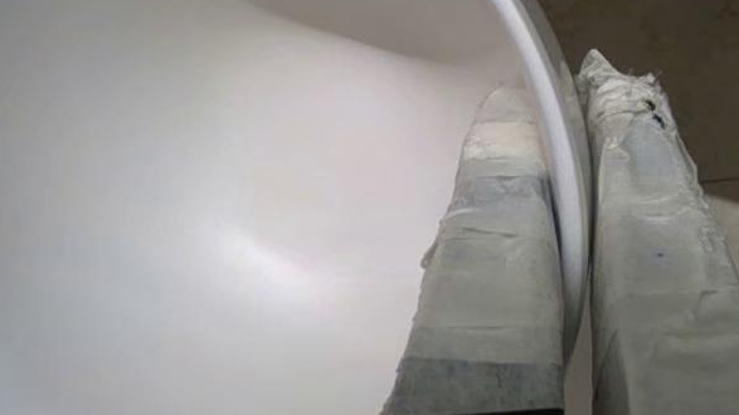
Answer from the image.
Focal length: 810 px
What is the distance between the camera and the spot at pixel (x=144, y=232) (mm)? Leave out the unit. 163
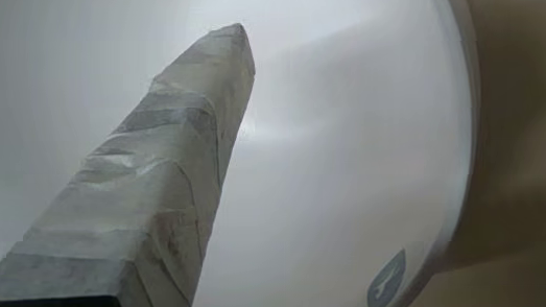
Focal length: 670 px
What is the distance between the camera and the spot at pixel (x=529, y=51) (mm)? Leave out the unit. 157
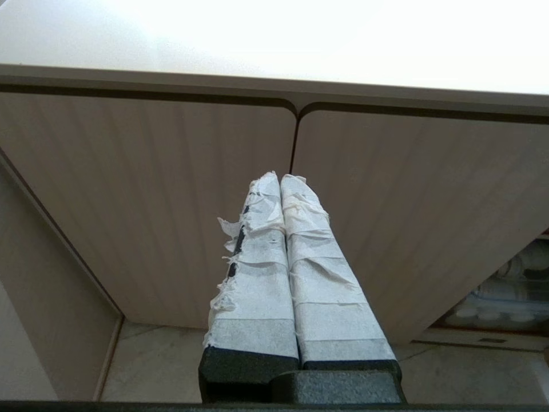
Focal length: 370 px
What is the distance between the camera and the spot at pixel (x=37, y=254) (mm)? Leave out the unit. 693
